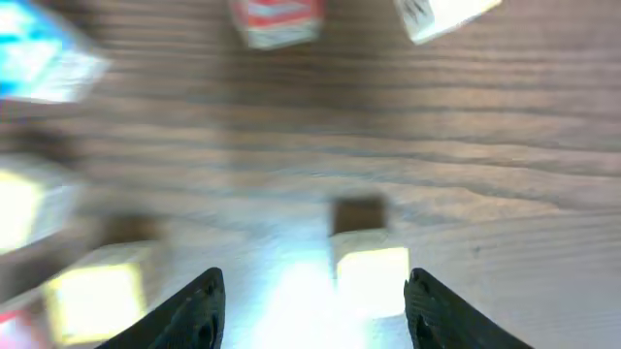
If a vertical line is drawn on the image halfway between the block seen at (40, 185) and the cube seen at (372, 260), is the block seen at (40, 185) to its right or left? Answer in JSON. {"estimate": "left"}
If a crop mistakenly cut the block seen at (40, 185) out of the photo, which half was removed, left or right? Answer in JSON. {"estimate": "left"}
